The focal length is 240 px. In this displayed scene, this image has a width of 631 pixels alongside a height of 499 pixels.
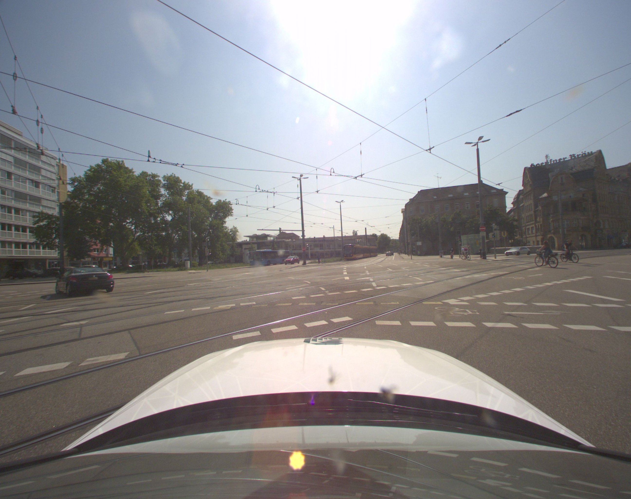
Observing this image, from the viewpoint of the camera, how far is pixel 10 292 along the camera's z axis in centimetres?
1512

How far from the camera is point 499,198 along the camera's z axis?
63.2 m

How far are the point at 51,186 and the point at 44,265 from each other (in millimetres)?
14722

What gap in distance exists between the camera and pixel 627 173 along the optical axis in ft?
254

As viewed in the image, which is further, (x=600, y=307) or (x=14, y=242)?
(x=14, y=242)

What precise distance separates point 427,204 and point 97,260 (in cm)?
8680

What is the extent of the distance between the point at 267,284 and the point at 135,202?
40.2 m

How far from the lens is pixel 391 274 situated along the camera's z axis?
15.0 metres

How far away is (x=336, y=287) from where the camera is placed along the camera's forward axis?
33.2ft

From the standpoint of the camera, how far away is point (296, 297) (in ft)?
26.6

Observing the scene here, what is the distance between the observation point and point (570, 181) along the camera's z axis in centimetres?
6121

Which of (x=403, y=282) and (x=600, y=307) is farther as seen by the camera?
(x=403, y=282)

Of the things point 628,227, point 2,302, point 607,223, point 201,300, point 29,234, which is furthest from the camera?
point 628,227

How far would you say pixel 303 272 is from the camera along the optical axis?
69.9 ft

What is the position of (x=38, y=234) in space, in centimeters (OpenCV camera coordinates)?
(-4214, -203, 3536)

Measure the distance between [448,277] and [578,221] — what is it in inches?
2816

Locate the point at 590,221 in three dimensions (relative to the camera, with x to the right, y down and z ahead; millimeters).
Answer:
(67614, -6638, 58930)

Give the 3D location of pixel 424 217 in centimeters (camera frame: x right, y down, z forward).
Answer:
(3049, -870, 6878)

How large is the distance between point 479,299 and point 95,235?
54579mm

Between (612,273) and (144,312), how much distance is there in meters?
19.9

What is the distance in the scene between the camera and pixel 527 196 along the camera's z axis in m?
79.4

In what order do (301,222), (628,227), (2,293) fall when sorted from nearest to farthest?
(2,293)
(301,222)
(628,227)

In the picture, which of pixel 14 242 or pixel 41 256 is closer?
pixel 14 242
